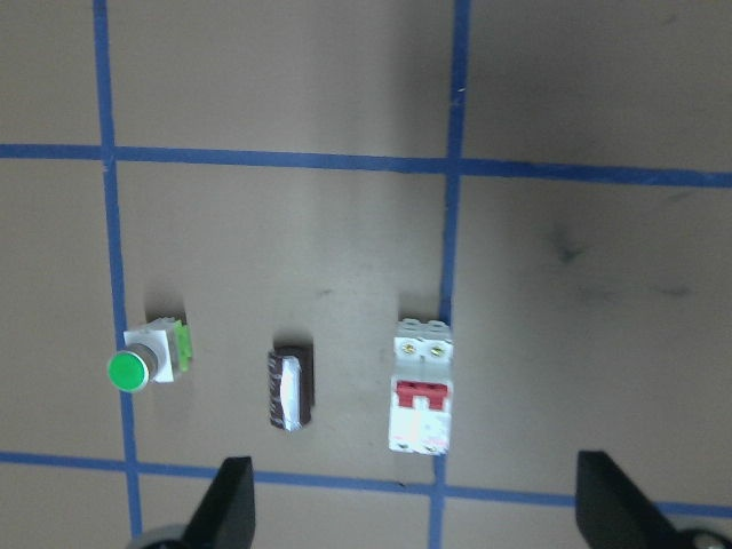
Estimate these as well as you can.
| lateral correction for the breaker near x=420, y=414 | Right. |
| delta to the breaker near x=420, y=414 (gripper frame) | 20 mm to the right, 48 mm down, 169 mm forward. |
